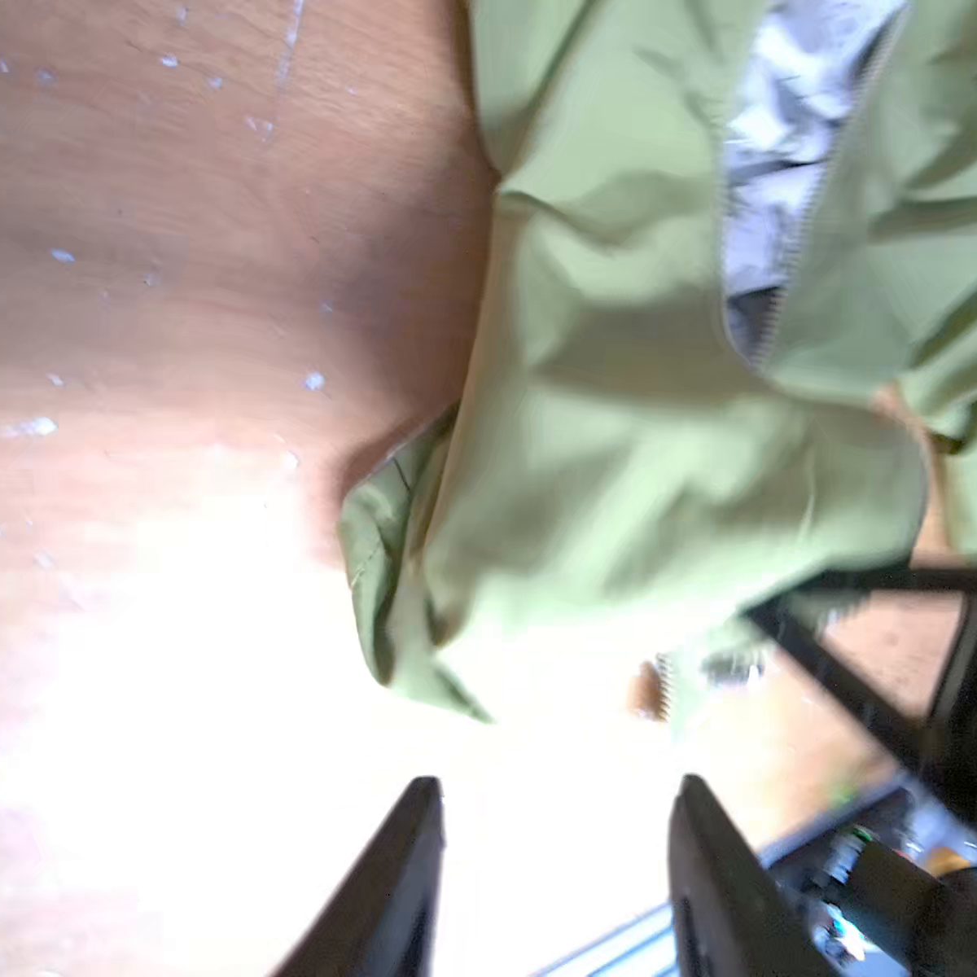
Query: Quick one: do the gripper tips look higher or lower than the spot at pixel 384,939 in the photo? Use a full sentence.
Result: The gripper tips are higher in the photo.
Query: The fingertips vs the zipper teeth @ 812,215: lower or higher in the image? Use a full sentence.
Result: In the image, the fingertips appear lower than the zipper teeth @ 812,215.
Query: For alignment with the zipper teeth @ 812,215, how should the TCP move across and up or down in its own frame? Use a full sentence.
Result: The in-plane displacement from the gripper axis to the zipper teeth @ 812,215 amounts to 13.2 cm right and 8.3 cm up.
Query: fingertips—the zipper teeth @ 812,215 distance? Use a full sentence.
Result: Right now, the zipper teeth @ 812,215 is 28.6 cm from the gripper tips.
